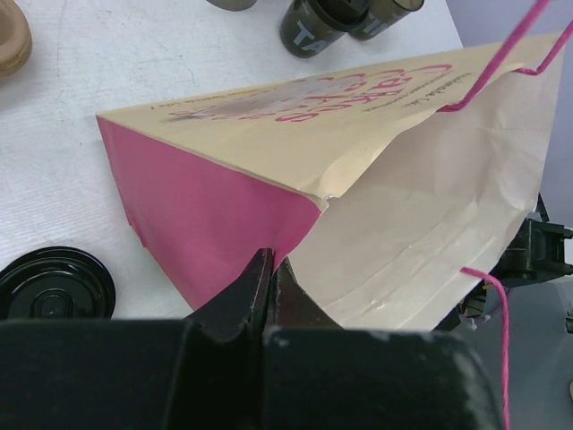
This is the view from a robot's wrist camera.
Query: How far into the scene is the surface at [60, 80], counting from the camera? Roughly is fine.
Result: About 0.33 m from the camera.
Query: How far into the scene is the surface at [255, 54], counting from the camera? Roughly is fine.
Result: About 0.45 m from the camera.
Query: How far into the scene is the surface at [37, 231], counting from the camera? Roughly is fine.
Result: About 0.31 m from the camera.
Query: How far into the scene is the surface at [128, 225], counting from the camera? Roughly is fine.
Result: About 0.34 m from the camera.
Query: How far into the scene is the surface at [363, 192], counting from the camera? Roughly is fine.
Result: About 0.34 m from the camera.
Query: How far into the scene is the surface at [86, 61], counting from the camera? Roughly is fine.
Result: About 0.35 m from the camera.
